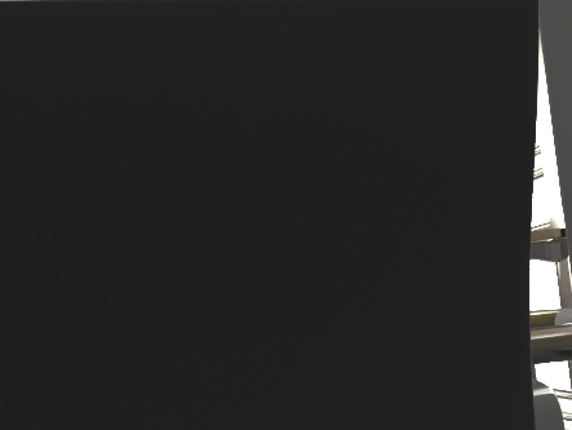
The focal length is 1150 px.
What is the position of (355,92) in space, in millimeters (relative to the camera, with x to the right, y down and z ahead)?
(56, -98, 931)

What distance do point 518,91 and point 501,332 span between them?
214 mm

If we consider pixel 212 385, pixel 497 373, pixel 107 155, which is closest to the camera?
pixel 107 155

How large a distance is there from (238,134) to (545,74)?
1118mm

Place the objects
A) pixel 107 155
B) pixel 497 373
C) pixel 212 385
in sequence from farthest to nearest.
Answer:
pixel 497 373 → pixel 212 385 → pixel 107 155

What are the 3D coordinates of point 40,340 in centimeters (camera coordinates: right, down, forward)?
(-19, 10, 87)

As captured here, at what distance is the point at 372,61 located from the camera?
933 millimetres

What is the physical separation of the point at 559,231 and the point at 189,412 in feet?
3.61

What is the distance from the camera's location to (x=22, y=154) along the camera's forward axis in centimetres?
85

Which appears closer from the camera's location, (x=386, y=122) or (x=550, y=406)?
(x=386, y=122)

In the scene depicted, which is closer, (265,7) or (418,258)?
(265,7)

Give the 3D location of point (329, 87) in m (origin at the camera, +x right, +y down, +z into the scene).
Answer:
(0.04, -0.10, 0.92)

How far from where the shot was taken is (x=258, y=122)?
2.98ft

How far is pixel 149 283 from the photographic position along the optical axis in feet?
2.95

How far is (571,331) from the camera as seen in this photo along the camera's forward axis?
1507mm

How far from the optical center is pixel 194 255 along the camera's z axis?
0.91 m

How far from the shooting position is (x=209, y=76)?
887mm

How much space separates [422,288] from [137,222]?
0.26 metres

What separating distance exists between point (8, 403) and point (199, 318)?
0.16m

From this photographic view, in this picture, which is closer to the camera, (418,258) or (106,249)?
(106,249)

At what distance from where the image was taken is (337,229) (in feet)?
3.11

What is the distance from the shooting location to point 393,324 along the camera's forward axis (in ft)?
3.22

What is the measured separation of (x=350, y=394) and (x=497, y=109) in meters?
0.27
